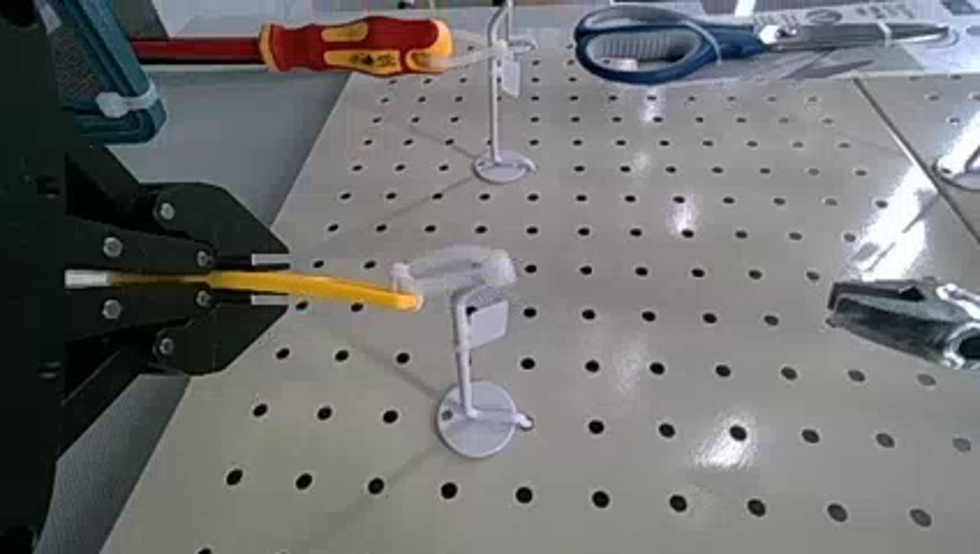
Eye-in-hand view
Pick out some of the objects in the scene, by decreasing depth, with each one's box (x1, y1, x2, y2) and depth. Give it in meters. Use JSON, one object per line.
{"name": "white plastic stand", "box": [474, 0, 536, 185], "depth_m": 0.319}
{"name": "red yellow screwdriver", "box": [132, 16, 453, 76], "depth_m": 0.251}
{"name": "blue handled scissors", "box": [573, 5, 950, 85], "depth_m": 0.244}
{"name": "metal pliers", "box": [827, 277, 980, 369], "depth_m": 0.118}

